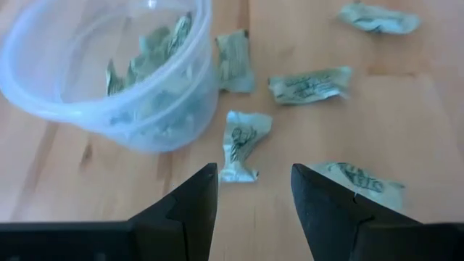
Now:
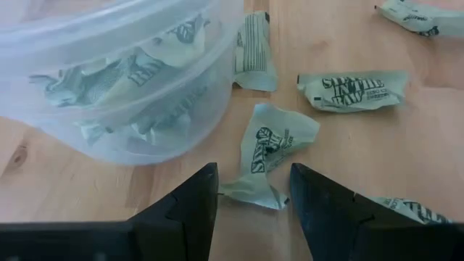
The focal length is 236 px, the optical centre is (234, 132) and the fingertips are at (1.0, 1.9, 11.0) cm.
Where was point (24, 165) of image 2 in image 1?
[90, 160]
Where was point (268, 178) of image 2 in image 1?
[243, 164]
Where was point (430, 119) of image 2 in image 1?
[367, 103]
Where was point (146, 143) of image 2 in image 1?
[165, 137]
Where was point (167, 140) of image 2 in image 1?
[178, 133]
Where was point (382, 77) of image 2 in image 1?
[330, 74]
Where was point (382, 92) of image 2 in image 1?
[328, 86]
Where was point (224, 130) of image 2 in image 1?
[216, 124]
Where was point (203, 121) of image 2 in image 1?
[201, 119]
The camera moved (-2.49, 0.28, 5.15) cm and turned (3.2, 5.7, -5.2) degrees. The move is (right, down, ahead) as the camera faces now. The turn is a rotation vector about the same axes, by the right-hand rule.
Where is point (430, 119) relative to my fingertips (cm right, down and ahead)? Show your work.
Match in image 1: (367, 103)
Lens distortion: small
Without the rotation = (367, 103) rotated by (-3.2, -5.7, 5.2) degrees = (339, 128)
Parallax in x = 339 − 430 = -91 px
Pixels from centre = 339 − 234 = 105 px
Depth = (focal length × move right − pixels from centre × move ahead) ÷ parallax = (236 × (-2.49) − 105 × 5.15) ÷ (-91) = (-587.64 − 540.75) ÷ (-91) = -1128.39 ÷ (-91) = 12.4 cm
Right of the camera ≈ 10.5 cm
Down from the camera ≈ -0.7 cm
Offset = (right, down, depth) − fingertips = (10.5, -0.7, 12.4) − (1.0, 1.9, 11.0) = (9.5, -2.6, 1.4) cm
Between the fingers? no
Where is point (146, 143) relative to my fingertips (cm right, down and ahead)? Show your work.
Match in image 1: (165, 137)
Lens distortion: small
Without the rotation = (165, 137) rotated by (-3.2, -5.7, 5.2) degrees = (138, 143)
Parallax in x = 138 − 146 = -8 px, too small to triangulate
Depth by eye ≈ 10.6 cm
Right of the camera = (x − centre x) × depth ÷ focal length = (146 − 234) × 10.6 ÷ 236 = -4.0 cm
Down from the camera = (y − centre y) × depth ÷ focal length = (143 − 132) × 10.6 ÷ 236 = 0.5 cm
Offset = (right, down, depth) − fingertips = (-4.0, 0.5, 10.6) − (1.0, 1.9, 11.0) = (-5.0, -1.4, -0.4) cm
Between the fingers? maybe
